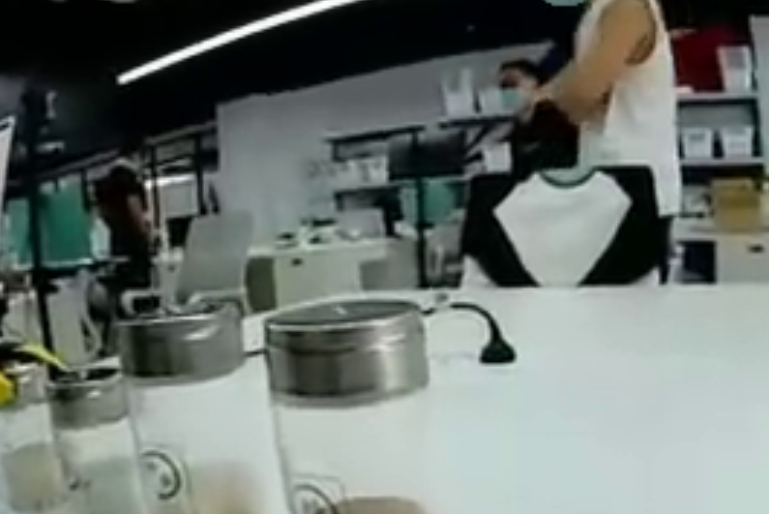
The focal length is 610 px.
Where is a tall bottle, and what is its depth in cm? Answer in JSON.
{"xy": [358, 474], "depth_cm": 19.3}
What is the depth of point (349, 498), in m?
0.193
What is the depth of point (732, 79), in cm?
438.9
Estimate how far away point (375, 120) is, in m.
5.517
